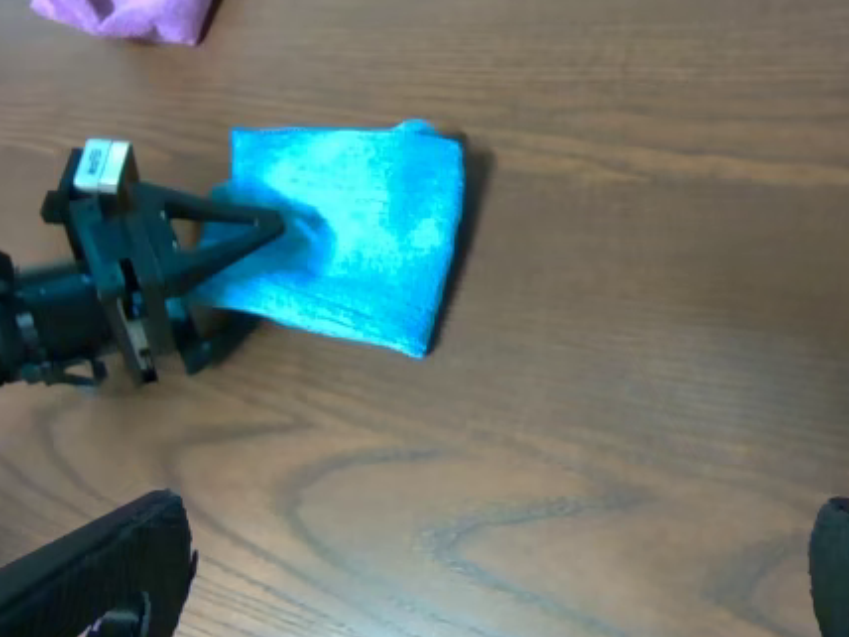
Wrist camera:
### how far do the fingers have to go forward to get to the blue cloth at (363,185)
30.9 cm

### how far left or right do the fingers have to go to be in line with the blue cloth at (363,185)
left: 7.9 cm

